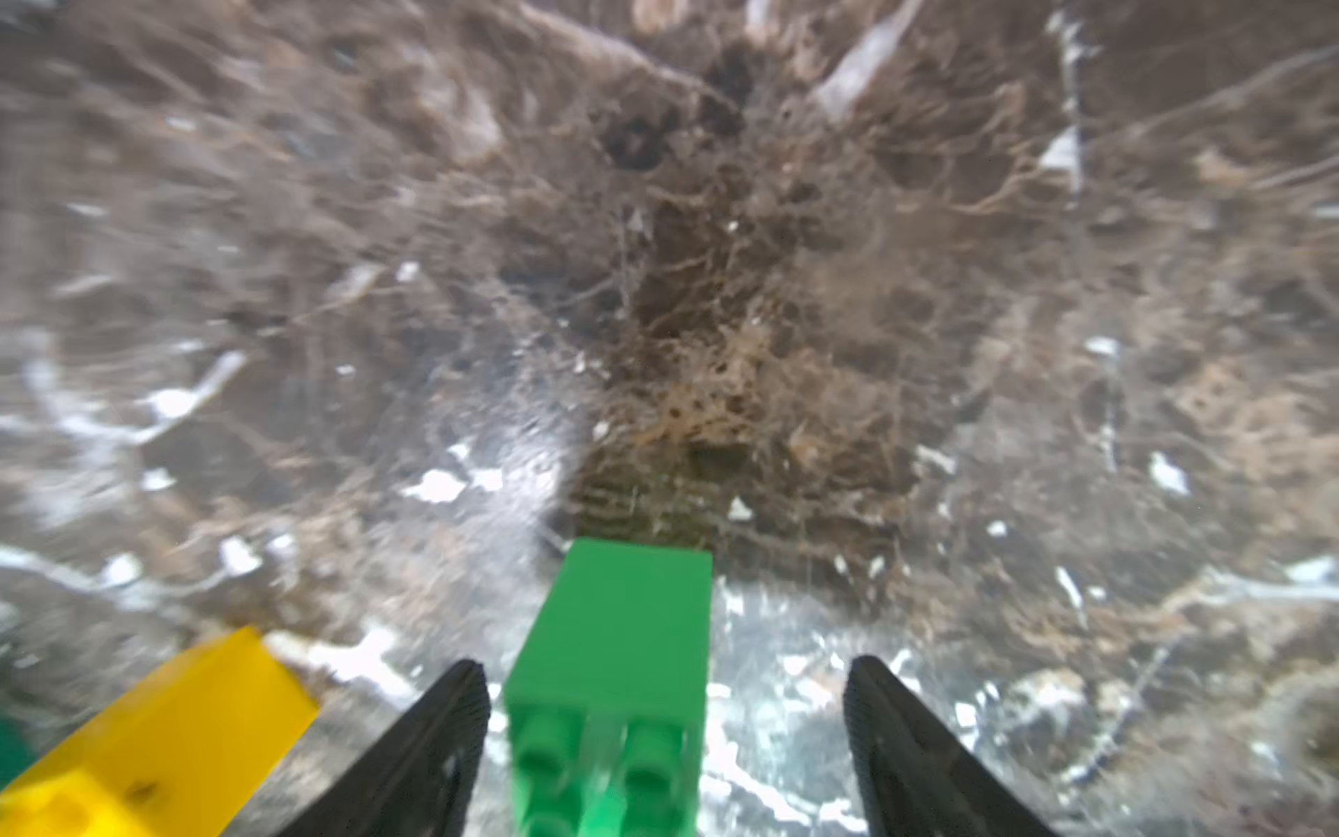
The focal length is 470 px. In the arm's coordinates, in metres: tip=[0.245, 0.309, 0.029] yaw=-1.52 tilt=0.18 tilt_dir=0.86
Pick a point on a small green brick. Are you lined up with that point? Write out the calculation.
Small green brick: at (616, 638)
Where the gripper would land: (670, 683)
Error right in the image ≈ -0.009 m
Error up in the image ≈ 0.017 m
Image right, in the arm's axes = (cos(yaw), sin(yaw)) = (cos(-1.52), sin(-1.52)) = (0.051, -0.999)
Image up, in the arm's axes = (-sin(yaw), cos(yaw)) = (0.999, 0.051)
Move = error right × image right + error up × image up = -0.009 × (0.051, -0.999) + 0.017 × (0.999, 0.051) = (0.017, 0.010) m
Target = tip + move = (0.245, 0.309) + (0.017, 0.010) = (0.262, 0.319) m
Length of the move = √(0.017² + 0.010²) = 0.01972 m
Lined up (within 0.02 m)? 0.01972 < 0.02, so yes
